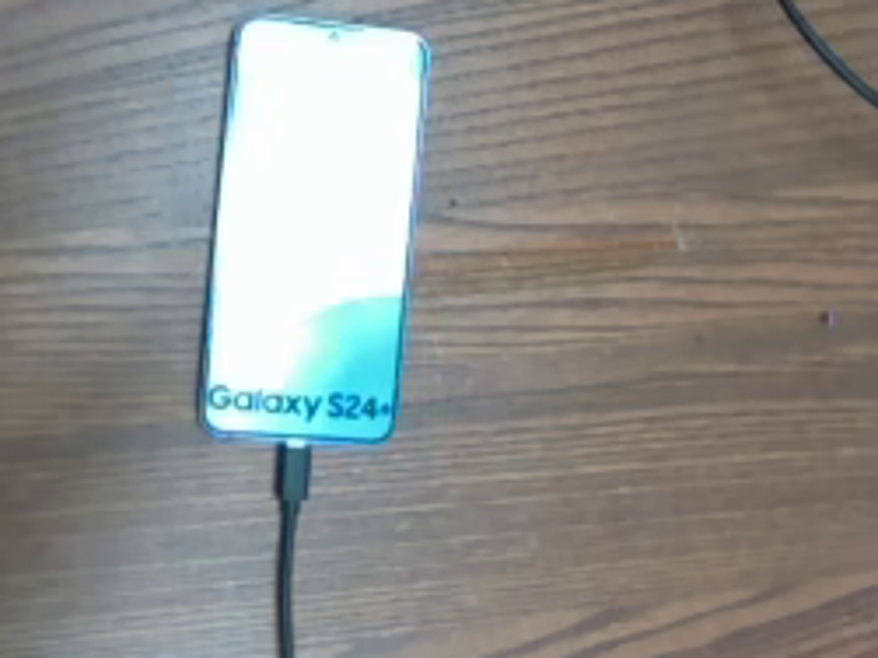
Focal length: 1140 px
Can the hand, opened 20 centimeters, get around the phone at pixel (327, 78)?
Yes.
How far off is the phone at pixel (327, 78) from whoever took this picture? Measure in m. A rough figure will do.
0.44 meters.
